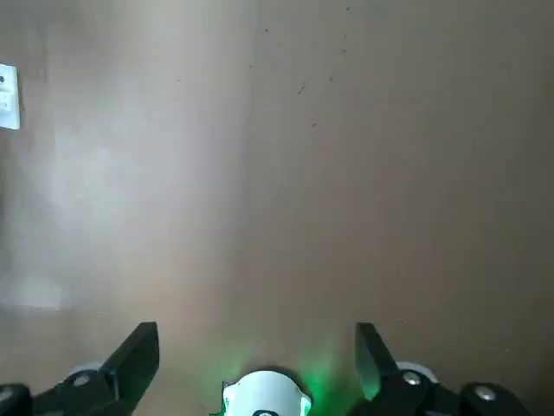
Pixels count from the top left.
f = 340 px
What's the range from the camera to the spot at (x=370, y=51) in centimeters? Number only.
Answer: 50.2
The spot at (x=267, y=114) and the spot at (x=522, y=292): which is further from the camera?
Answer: spot at (x=522, y=292)
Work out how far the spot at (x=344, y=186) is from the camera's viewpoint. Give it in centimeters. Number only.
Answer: 57.0
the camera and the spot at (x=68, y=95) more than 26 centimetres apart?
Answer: yes
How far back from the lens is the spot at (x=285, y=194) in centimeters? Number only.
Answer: 57.9
